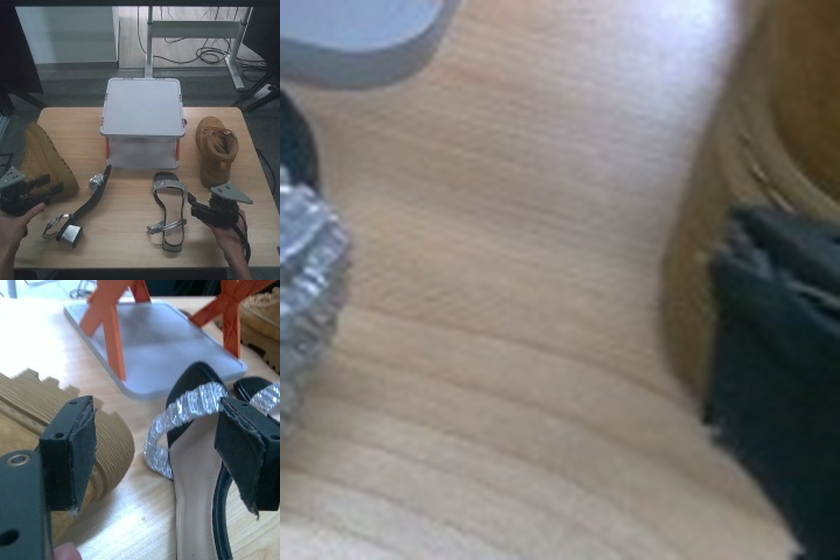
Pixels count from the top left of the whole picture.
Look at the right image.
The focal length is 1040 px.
From the camera, how far is pixel column 632, row 552? In inches, please. Reply in plain English. Answer: Looks like 7.5 inches.
When you look at this photo, can you tell me which of the two, pixel column 287, row 519 or pixel column 555, row 179, is positioned farther away from the camera that took it? Reply in plain English. Answer: It would be pixel column 555, row 179.
How much further from the lens than pixel column 789, row 495 is pixel column 325, row 380? In inches, please. Reply in plain English. Answer: Roughly 4.2 inches farther from the camera.
